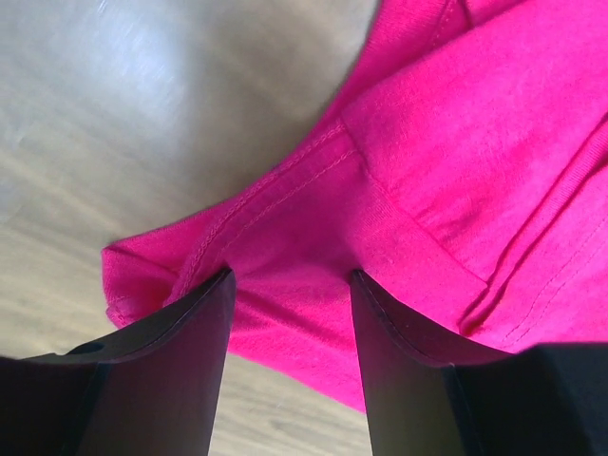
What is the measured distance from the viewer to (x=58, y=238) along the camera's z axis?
13.8 centimetres

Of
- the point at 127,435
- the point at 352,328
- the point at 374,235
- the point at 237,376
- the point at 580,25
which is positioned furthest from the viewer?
the point at 237,376

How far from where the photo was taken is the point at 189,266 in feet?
0.475

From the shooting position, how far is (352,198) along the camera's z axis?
13.2 centimetres

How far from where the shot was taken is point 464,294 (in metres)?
0.159

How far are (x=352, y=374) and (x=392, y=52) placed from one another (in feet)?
0.484

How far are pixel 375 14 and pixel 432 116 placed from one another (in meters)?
0.035

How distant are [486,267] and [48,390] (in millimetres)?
150

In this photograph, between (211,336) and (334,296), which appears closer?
(211,336)

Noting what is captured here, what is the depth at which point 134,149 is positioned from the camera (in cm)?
12.0

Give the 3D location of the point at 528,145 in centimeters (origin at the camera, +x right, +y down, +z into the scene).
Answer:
(7.5, -2.9, 12.5)

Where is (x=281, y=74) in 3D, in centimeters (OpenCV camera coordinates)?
(-0.7, -4.7, 10.9)

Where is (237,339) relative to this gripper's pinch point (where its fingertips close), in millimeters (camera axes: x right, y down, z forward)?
(-25, 30, 19)

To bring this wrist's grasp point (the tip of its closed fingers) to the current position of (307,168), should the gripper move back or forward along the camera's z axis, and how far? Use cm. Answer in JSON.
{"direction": "back", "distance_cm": 2.2}

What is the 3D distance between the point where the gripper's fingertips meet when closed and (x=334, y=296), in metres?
0.022

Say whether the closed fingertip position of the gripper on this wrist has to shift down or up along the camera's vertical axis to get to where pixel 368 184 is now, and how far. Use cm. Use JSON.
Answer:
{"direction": "up", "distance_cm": 3.5}

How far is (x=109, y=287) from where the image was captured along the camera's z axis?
150 millimetres

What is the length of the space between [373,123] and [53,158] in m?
0.104

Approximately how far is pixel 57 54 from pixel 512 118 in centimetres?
13.8

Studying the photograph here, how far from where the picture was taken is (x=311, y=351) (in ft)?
0.574

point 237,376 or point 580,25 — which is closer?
point 580,25

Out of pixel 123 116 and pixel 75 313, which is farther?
pixel 75 313

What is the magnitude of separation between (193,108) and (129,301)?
0.286 feet

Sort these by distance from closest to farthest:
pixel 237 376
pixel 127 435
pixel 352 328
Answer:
pixel 127 435 → pixel 352 328 → pixel 237 376

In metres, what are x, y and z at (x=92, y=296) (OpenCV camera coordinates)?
(-0.090, 0.027, 0.156)

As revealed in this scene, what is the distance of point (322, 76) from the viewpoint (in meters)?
0.110

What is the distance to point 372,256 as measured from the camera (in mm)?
147
